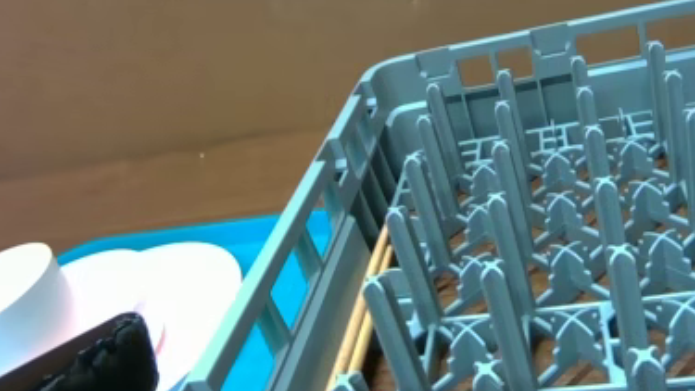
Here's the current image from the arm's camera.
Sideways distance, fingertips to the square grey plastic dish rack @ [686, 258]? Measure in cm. Around 13.2 centimeters to the right.
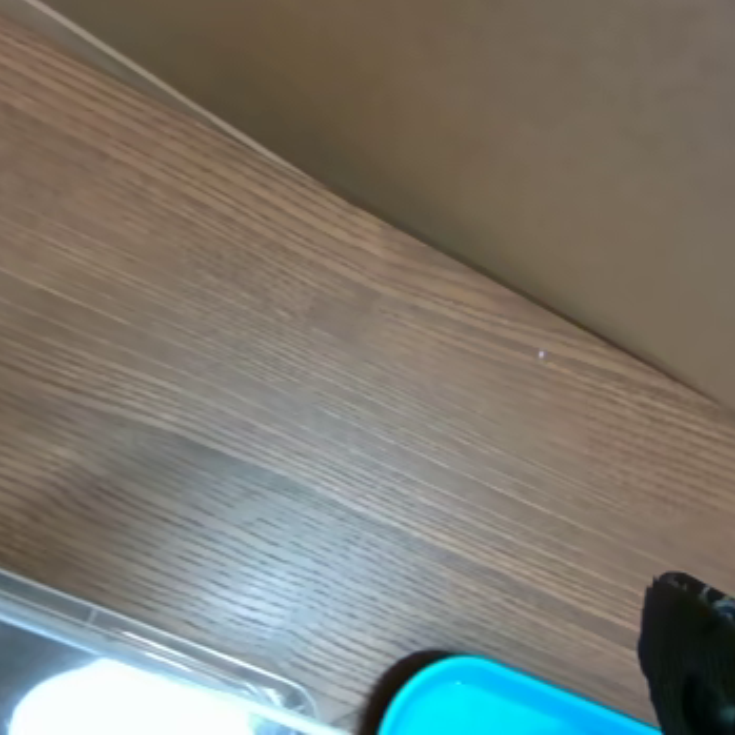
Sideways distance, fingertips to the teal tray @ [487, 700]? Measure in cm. Around 8.8 centimeters to the right.
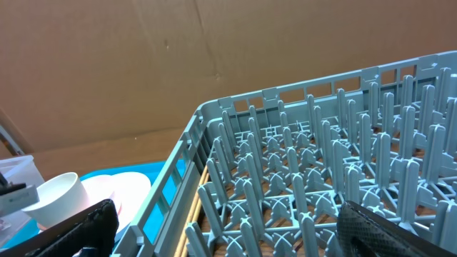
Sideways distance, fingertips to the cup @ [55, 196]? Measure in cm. Around 23.9 centimeters to the left.
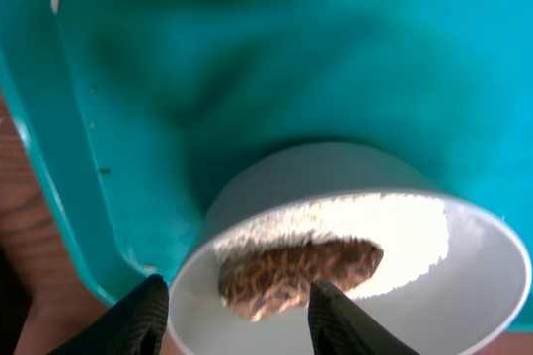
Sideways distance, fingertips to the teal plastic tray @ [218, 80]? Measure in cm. Around 0.6 centimeters to the left.
